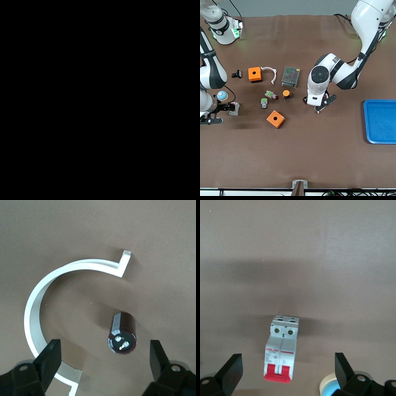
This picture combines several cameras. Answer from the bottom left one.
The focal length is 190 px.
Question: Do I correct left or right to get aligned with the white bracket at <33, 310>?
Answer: left

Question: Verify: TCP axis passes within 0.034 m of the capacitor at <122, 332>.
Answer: Yes.

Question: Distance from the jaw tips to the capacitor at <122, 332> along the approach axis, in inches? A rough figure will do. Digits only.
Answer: 1

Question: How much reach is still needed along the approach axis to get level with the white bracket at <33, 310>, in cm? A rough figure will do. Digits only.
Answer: 6

